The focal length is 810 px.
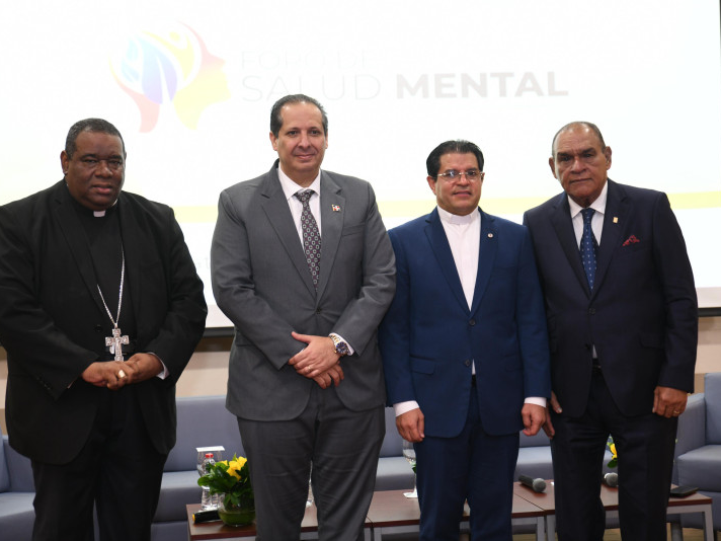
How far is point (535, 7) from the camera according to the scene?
17.0 ft

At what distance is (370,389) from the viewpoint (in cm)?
271

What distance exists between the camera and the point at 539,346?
2913 millimetres

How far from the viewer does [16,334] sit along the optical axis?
2505 millimetres

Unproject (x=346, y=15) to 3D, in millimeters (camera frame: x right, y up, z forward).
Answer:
(-85, 1573, 5031)

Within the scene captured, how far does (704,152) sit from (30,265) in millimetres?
4307

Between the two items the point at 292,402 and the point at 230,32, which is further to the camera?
the point at 230,32

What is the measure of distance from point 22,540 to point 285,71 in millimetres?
2983

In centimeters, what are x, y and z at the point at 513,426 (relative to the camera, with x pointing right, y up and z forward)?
(54, -55, 287)

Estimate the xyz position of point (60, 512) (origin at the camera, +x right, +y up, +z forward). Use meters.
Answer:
(-0.93, -0.74, 2.50)

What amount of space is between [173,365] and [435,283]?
3.12ft

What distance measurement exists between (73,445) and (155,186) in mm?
2651

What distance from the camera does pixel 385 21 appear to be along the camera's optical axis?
5.05 metres

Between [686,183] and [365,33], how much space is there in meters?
2.27

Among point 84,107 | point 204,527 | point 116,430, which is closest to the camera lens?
point 116,430

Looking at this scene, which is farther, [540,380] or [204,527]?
[204,527]

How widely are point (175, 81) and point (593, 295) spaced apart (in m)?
3.06

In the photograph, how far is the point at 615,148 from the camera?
205 inches

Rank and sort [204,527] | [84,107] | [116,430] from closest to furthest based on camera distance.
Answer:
[116,430] → [204,527] → [84,107]

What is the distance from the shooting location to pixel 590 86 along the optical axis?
17.1 ft

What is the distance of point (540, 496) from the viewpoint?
3.87 meters

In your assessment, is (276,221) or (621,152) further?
(621,152)

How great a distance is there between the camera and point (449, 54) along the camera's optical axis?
16.8 ft
